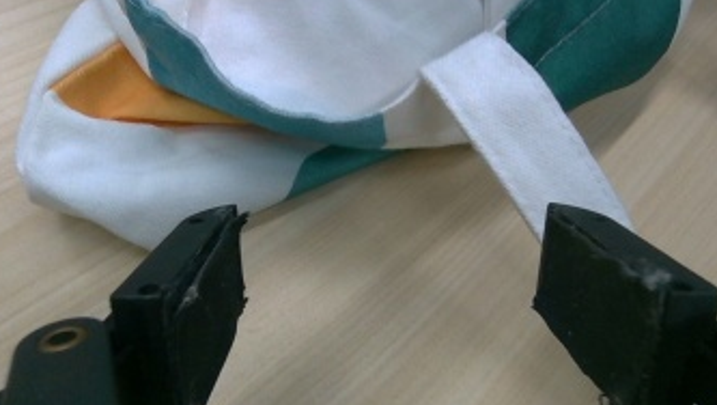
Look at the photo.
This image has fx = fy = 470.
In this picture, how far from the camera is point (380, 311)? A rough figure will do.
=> 16 cm
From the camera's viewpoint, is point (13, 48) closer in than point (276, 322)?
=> nope
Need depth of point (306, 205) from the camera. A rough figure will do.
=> 18 cm
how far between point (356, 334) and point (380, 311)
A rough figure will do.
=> 1 cm
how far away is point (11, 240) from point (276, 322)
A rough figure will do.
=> 9 cm
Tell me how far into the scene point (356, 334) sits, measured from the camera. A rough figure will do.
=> 15 cm
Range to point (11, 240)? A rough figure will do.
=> 15 cm
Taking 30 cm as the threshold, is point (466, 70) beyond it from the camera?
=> nope
